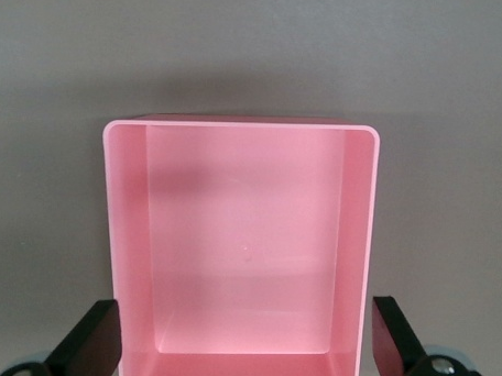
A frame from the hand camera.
**Is the separation between the pink bin at (241, 214) and the tool tip below 20 centimetres? (yes/no)**
No.

